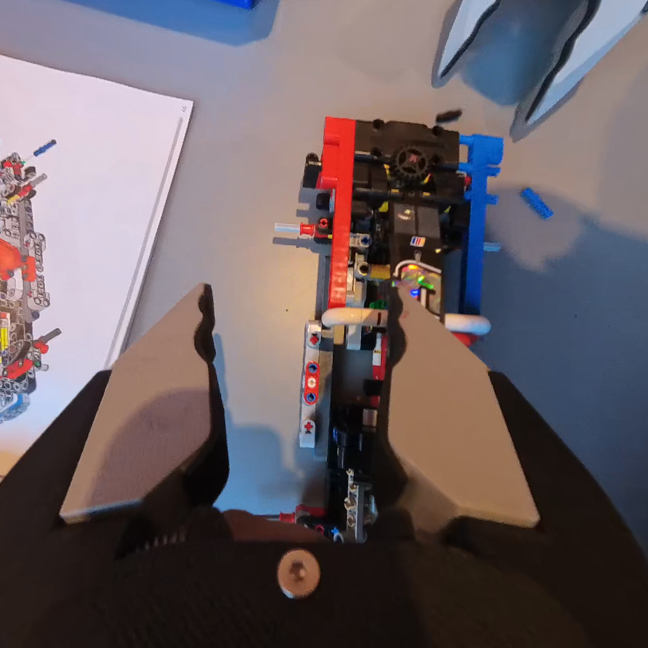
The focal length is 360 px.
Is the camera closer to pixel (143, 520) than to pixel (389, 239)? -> Yes
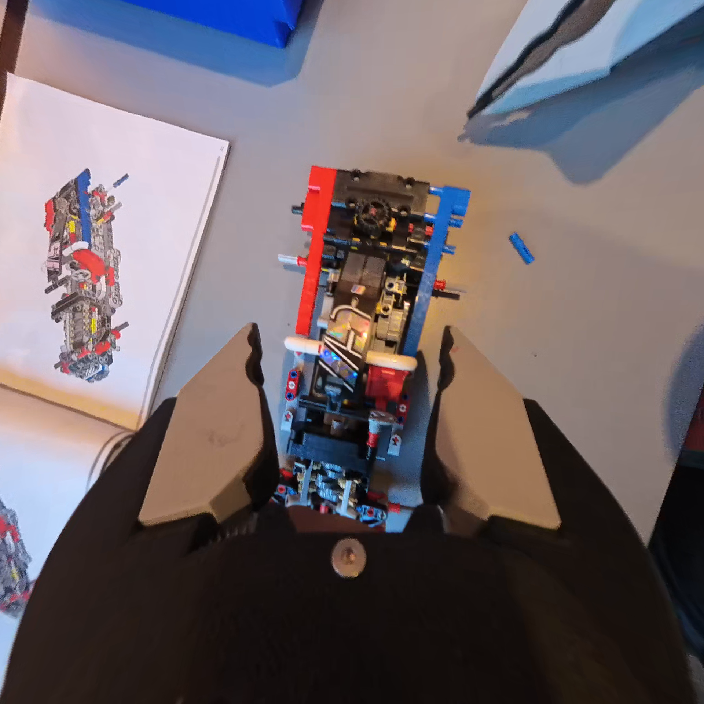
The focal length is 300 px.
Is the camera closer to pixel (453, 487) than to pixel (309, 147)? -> Yes
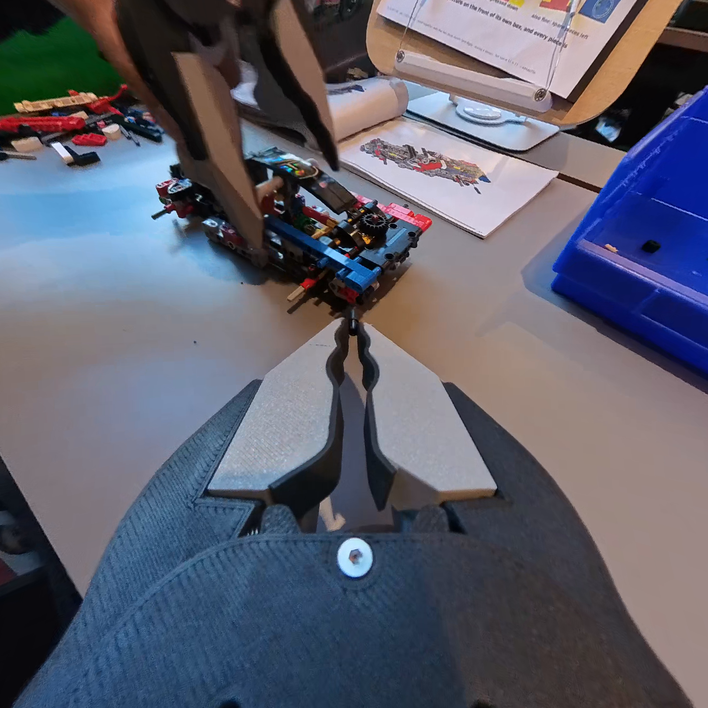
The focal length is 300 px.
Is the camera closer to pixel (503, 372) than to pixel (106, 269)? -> Yes
